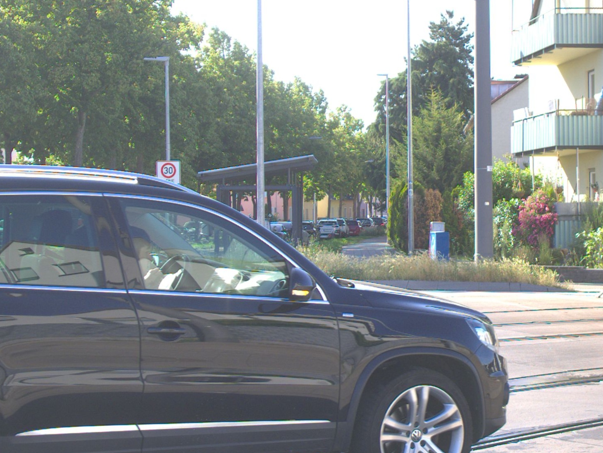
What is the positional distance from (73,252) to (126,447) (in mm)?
913

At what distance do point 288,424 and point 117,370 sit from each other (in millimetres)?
932

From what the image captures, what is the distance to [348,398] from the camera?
6.94 metres

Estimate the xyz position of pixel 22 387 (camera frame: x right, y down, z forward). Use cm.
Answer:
(-121, 70, 617)

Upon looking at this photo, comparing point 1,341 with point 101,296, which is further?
point 101,296

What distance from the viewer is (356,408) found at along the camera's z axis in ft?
22.7

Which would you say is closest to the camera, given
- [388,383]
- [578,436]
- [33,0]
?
[388,383]

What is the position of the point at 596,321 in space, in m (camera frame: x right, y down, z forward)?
(3.77, 1.20, 18.08)

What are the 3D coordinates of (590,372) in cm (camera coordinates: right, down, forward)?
(261, 131, 1278)

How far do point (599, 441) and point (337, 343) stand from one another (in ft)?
9.94

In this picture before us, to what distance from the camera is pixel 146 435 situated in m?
6.45

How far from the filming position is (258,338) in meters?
6.74

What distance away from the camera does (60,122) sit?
51.6m

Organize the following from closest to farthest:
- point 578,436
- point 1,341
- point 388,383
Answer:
1. point 1,341
2. point 388,383
3. point 578,436

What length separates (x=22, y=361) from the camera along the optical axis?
6.21m

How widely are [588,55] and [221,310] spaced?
35.3 m

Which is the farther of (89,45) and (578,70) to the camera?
(89,45)

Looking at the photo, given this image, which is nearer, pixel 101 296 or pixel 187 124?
pixel 101 296

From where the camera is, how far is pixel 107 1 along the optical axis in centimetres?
5176

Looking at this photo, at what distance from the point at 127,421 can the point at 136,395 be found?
143 mm

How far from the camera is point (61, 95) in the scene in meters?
50.5

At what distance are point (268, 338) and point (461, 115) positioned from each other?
71857 mm

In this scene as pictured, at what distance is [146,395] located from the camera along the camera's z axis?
6.43m
